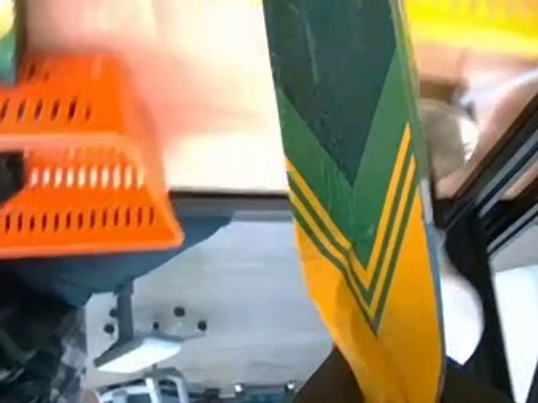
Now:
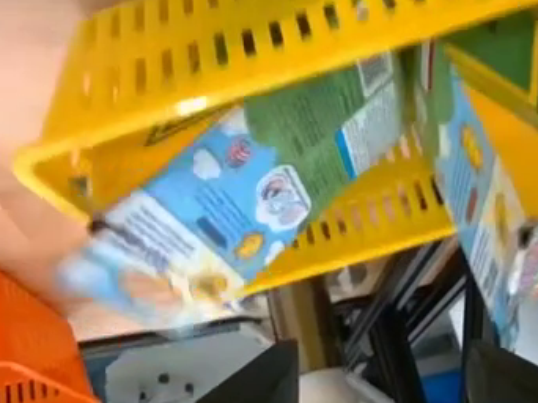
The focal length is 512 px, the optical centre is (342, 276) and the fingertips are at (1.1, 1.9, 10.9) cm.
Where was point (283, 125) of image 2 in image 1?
out of view
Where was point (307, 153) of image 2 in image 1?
out of view
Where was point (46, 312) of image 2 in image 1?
[150, 129]
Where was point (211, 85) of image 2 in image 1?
out of view
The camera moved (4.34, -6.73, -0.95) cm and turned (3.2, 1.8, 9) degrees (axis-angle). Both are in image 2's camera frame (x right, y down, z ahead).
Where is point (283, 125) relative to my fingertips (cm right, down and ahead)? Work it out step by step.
Match in image 1: out of view, so can't triangulate
Depth by eye ~ 15.1 cm
Right of the camera = (x - centre x) * depth / focal length = (283 - 342) * 15.1 / 512 = -1.7 cm
Down from the camera = (y - centre y) * depth / focal length = (125 - 276) * 15.1 / 512 = -4.5 cm
From the fingertips = (right, down, depth) - fingertips = (-1.7, -4.5, 15.1) - (1.1, 1.9, 10.9) = (-2.8, -6.4, 4.2) cm
Between the fingers? no
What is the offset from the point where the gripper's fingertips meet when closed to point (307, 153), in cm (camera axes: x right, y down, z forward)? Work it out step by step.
Match in image 1: out of view, so can't triangulate
Depth by eye ~ 16.4 cm
Right of the camera = (x - centre x) * depth / focal length = (307 - 342) * 16.4 / 512 = -1.1 cm
Down from the camera = (y - centre y) * depth / focal length = (153 - 276) * 16.4 / 512 = -3.9 cm
From the fingertips = (right, down, depth) - fingertips = (-1.1, -3.9, 16.4) - (1.1, 1.9, 10.9) = (-2.2, -5.8, 5.5) cm
Between the fingers? no
